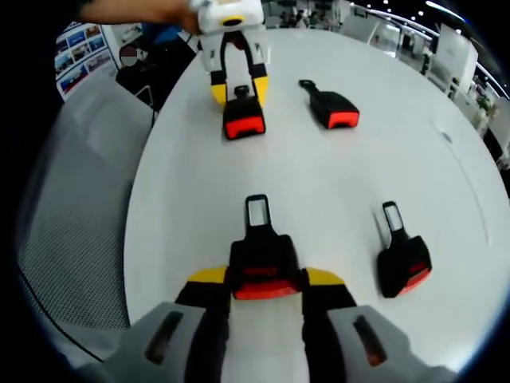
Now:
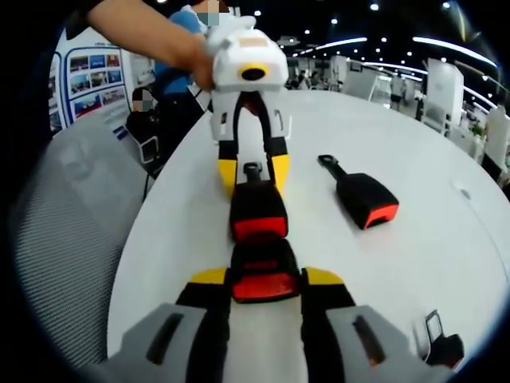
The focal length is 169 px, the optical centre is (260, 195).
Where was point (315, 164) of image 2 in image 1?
[296, 87]
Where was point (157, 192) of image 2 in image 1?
[163, 120]
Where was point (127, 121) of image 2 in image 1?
[117, 79]
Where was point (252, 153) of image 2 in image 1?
[240, 79]
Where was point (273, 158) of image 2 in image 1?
[256, 79]
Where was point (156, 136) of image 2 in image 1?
[148, 85]
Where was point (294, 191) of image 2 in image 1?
[275, 104]
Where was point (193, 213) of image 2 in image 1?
[195, 126]
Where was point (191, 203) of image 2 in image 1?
[193, 121]
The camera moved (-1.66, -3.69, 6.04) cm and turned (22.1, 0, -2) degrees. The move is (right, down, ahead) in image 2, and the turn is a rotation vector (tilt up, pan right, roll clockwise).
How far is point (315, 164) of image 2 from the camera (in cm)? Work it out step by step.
In image 1: (296, 87)
Lens distortion: too large to triangulate
Depth ≈ 25.3 cm
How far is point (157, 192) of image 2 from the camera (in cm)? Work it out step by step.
In image 1: (163, 120)
Lens distortion: too large to triangulate
Depth ≈ 24.1 cm
